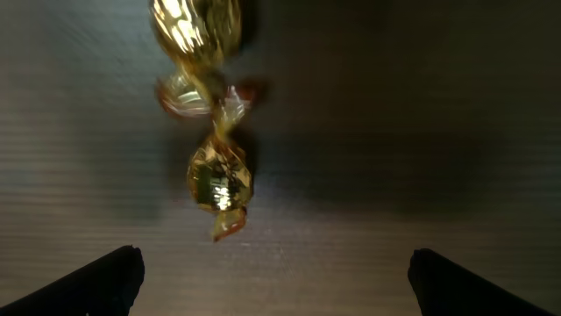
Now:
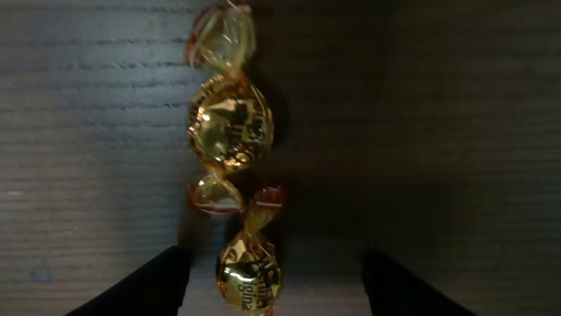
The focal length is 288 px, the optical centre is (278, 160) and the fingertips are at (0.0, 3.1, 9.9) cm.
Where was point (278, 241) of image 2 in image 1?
[250, 150]
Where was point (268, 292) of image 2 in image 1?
[237, 194]
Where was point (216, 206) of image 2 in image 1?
[186, 105]
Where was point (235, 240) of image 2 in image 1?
[205, 142]
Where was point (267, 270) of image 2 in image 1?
[236, 172]
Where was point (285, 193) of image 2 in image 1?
[254, 89]
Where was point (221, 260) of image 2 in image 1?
[190, 162]
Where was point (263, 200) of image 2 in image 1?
[230, 96]
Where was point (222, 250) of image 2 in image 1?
[192, 154]
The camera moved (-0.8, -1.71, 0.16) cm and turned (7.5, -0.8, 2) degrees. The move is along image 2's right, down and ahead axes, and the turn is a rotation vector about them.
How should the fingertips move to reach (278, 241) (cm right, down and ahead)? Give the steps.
In image 1: (250, 150)
Lens distortion: small
With the camera's turn undone = (250, 150) rotated by (-7.5, 0.8, -2) degrees = (254, 189)
Disparity in y = 189 - 241 = -52 px
Pixels from centre = 189 - 160 = 29 px
Depth = (focal length * move down - pixels from centre * move ahead) / disparity = (288 * (-1.71) - 29 * 0.16) / (-52) = (-492.48 - 4.64) / (-52) = -497.12 / (-52) = 9.6 cm
Right of the camera = (x - centre x) * depth / focal length = (278 - 278) * 9.6 / 288 = 0.0 cm
Down from the camera = (y - centre y) * depth / focal length = (241 - 160) * 9.6 / 288 = 2.7 cm
Offset = (right, down, depth) - fingertips = (0.0, 2.7, 9.6) - (0.0, 3.1, 9.9) = (0.0, -0.4, -0.3) cm
Between the fingers? yes
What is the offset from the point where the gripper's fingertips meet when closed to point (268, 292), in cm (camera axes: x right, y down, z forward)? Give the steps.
In image 1: (237, 194)
Lens distortion: small
With the camera's turn undone = (237, 194) rotated by (-7.5, 0.8, -2) degrees = (242, 234)
Disparity in y = 234 - 292 = -58 px
Pixels from centre = 234 - 160 = 74 px
Depth = (focal length * move down - pixels from centre * move ahead) / disparity = (288 * (-1.71) - 74 * 0.16) / (-58) = (-492.48 - 11.84) / (-58) = -504.32 / (-58) = 8.7 cm
Right of the camera = (x - centre x) * depth / focal length = (268 - 278) * 8.7 / 288 = -0.3 cm
Down from the camera = (y - centre y) * depth / focal length = (292 - 160) * 8.7 / 288 = 4.0 cm
Offset = (right, down, depth) - fingertips = (-0.3, 4.0, 8.7) - (0.0, 3.1, 9.9) = (-0.3, 0.9, -1.2) cm
Between the fingers? yes
